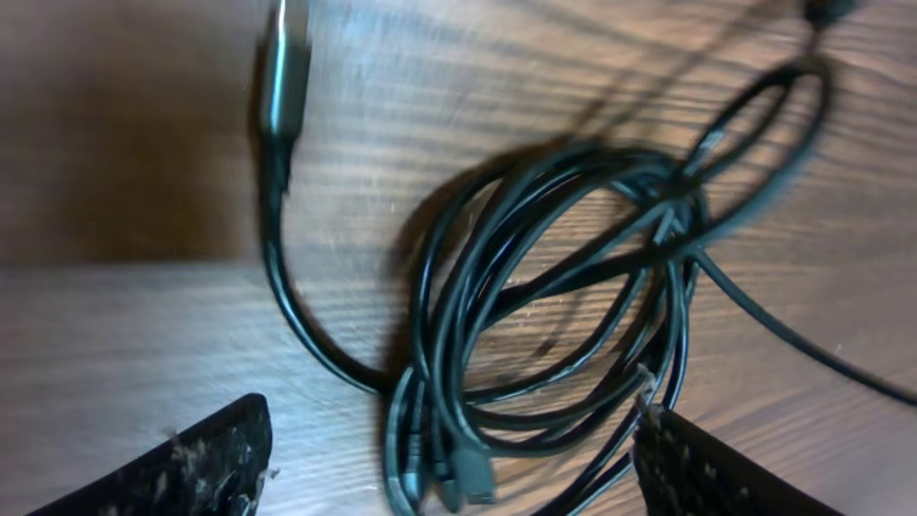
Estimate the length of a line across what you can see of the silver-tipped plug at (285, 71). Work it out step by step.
Physical span ≈ 1.0 cm
Endpoints: (263, 69), (307, 73)
Span in pixels = √((307 - 263)² + (73 - 69)²) = 44 px
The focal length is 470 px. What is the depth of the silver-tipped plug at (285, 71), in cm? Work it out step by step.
Distance = focal length · physical span / span in pixels = 470 · 1.0 / 44 = 10.7 cm
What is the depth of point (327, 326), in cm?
13.7
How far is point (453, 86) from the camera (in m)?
0.128
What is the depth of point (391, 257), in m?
0.138
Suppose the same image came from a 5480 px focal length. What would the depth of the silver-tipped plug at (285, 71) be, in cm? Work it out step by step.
Distance = focal length · physical span / span in pixels = 5480 · 1.0 / 44 = 124.5 cm
